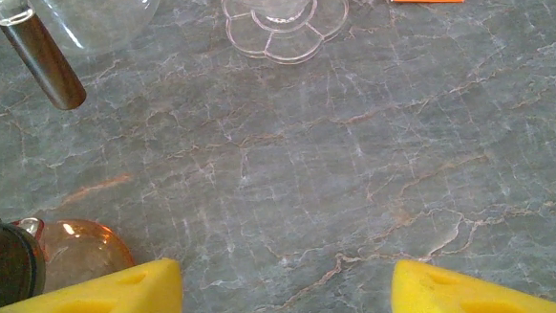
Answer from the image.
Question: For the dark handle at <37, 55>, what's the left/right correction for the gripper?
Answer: Left 14.9 centimetres

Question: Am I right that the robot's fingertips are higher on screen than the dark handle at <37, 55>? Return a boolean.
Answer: False

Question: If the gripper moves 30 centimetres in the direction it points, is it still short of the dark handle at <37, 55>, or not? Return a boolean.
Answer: False

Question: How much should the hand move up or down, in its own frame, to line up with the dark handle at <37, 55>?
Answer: Up 2.0 centimetres

